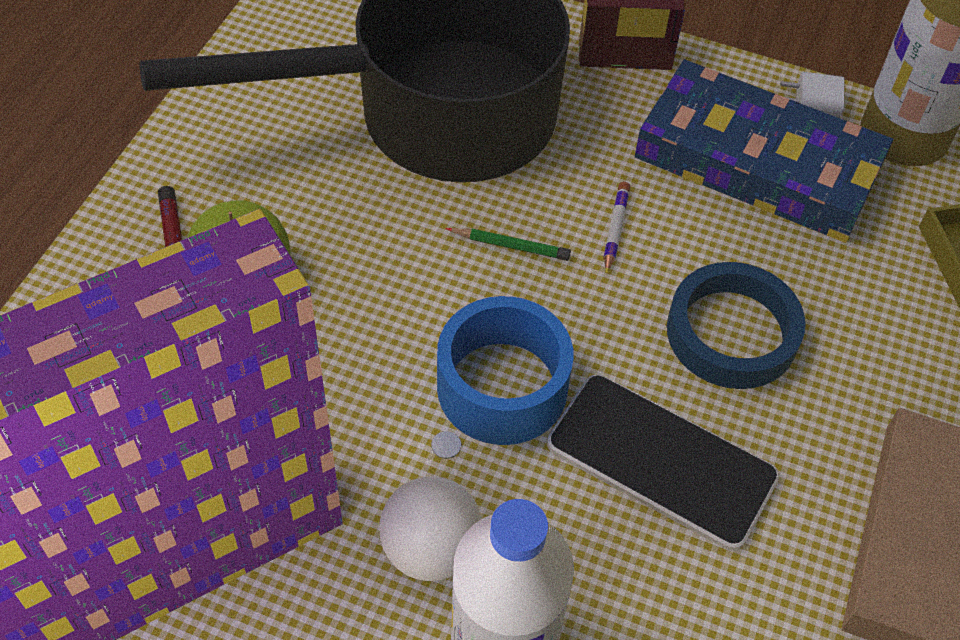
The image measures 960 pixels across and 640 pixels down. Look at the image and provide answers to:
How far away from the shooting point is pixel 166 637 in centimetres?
78.6

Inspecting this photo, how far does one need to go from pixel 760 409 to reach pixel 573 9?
1.436ft

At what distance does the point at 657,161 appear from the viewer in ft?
3.348

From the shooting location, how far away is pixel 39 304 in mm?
598

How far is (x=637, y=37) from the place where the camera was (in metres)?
1.060

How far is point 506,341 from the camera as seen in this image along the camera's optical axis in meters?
0.918

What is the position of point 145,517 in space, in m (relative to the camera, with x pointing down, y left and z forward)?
(0.110, 0.187, 0.691)

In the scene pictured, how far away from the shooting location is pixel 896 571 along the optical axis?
795mm

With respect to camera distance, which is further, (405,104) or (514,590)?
(405,104)

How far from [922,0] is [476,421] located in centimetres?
46.1

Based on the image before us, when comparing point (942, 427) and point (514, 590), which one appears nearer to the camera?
point (514, 590)

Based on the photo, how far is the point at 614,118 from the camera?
1.056m

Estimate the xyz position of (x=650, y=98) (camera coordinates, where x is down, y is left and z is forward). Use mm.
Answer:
(-192, -148, 1071)

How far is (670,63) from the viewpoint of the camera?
1084 mm

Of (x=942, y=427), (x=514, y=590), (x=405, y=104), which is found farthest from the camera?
(x=405, y=104)

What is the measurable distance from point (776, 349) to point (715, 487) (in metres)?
0.118

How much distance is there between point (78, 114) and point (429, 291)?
1585 millimetres

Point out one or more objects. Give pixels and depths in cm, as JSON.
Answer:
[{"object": "phone", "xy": [664, 461], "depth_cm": 86.0}]
